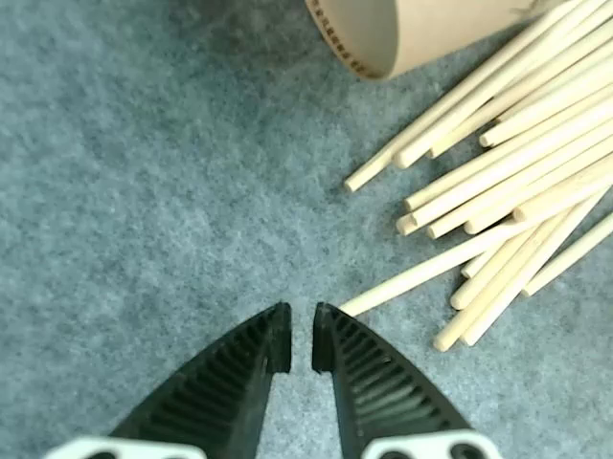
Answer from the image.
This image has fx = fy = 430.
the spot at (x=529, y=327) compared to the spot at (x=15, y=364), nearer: The spot at (x=15, y=364)
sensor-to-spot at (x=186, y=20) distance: 12 cm
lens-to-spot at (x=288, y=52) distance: 13 cm
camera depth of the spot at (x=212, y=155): 13 cm
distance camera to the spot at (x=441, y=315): 15 cm
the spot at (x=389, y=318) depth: 14 cm
